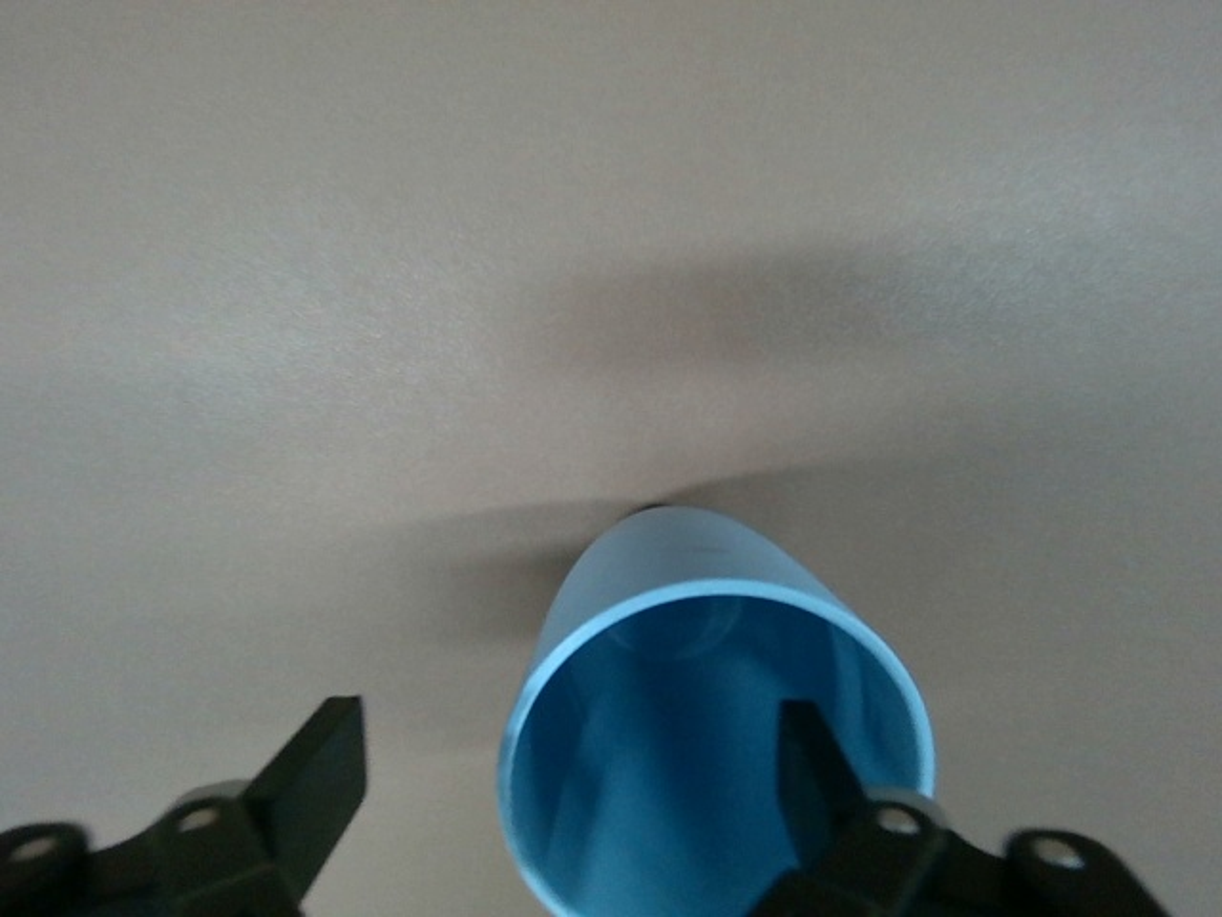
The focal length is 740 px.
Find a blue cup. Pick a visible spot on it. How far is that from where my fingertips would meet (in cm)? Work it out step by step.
Where the fingertips would meet: pixel (570, 746), depth ~ 16.4 cm
Blue cup: pixel (684, 625), depth ~ 22.5 cm
Ahead = object depth - fingertip depth = 22.5 - 16.4 = 6.1 cm
Right of the fingertips ~ 3.1 cm
Down from the fingertips ~ -1.4 cm
Total distance = sqrt(ahead**2 + right**2 + down**2) = sqrt(6.1**2 + 3.1**2 + (-1.4)**2) = 7.0 cm
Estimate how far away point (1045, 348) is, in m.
0.214
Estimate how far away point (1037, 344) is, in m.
0.214
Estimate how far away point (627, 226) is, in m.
0.205
